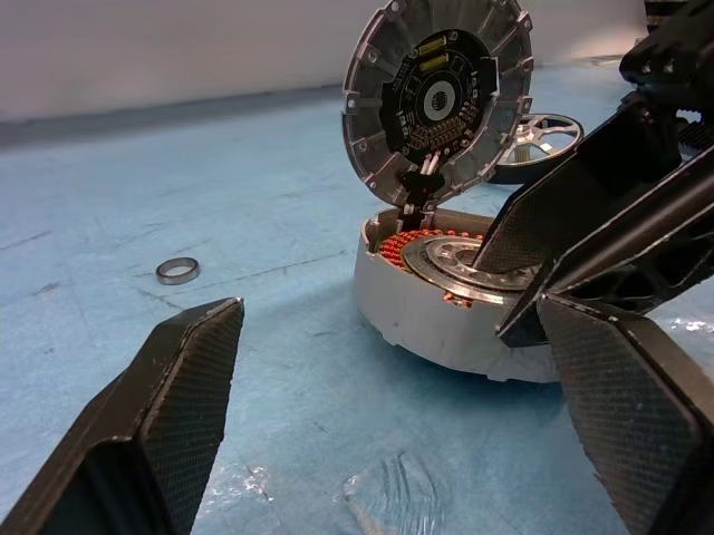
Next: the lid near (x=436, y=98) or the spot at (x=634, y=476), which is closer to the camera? spot at (x=634, y=476)
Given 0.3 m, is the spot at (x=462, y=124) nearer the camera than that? yes
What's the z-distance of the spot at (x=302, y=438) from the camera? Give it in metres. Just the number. 0.14
